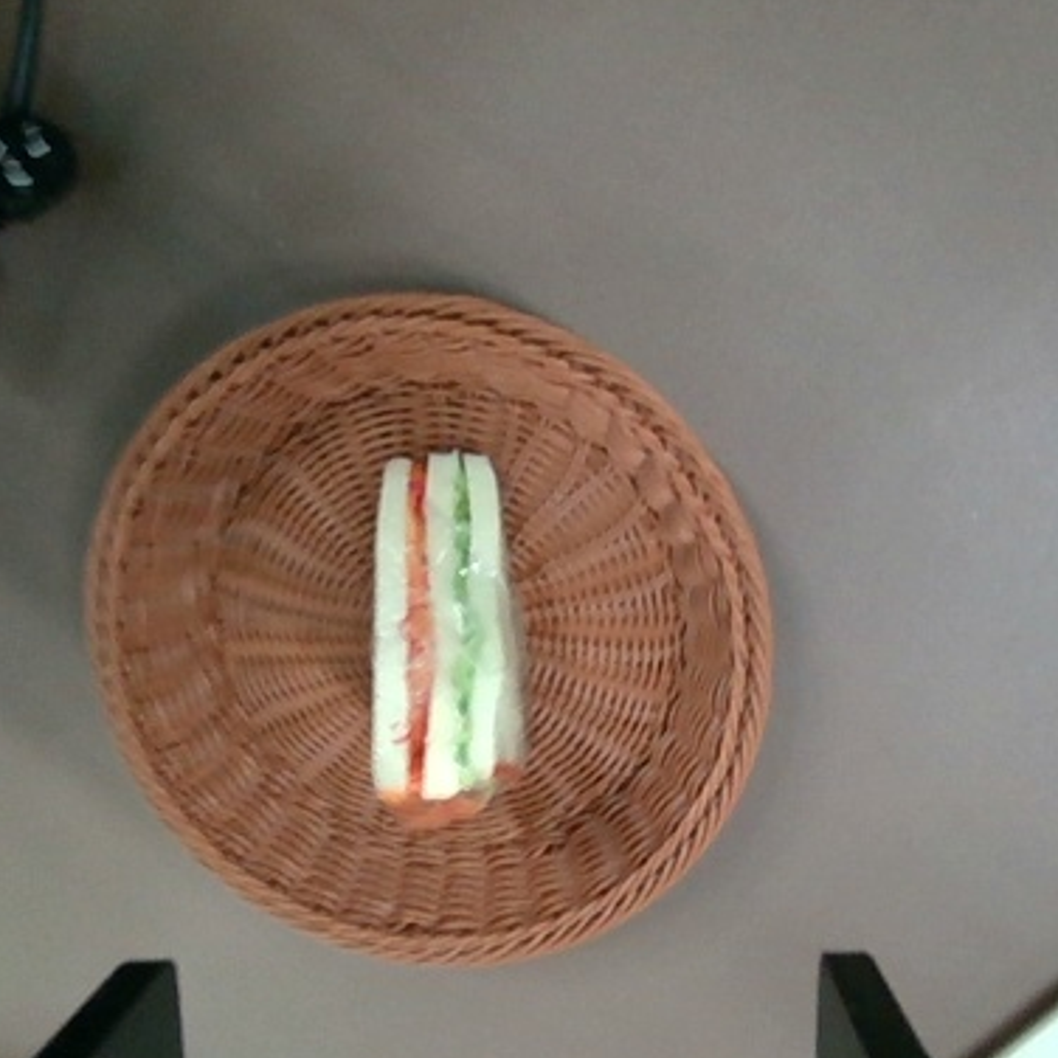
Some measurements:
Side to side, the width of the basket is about 296 mm.
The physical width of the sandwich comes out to 59 mm.
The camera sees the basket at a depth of 478 mm.
